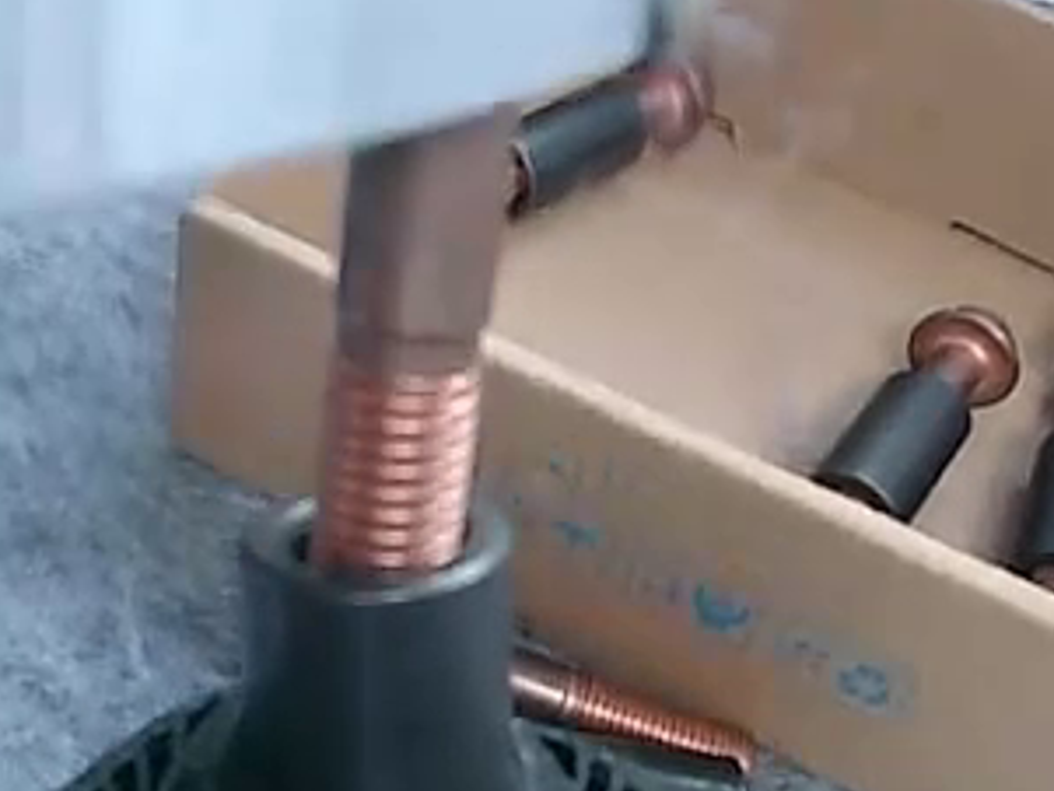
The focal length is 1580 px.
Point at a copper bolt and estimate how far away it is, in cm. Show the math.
Position in the image: (964, 341)
Edge pixels: (923, 321), (1017, 382)
Size in pixels = √((1017 - 923)² + (382 - 321)²) = 112 px
True size ≈ 2.0 cm
Distance from the camera = focal length × true size / size in pixels = 1580 × 2.0 / 112 = 28.2 cm
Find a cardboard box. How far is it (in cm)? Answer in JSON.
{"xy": [940, 141], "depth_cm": 32.5}
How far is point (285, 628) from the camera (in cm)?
10.1
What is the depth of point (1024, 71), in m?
0.31
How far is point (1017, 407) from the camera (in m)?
0.30
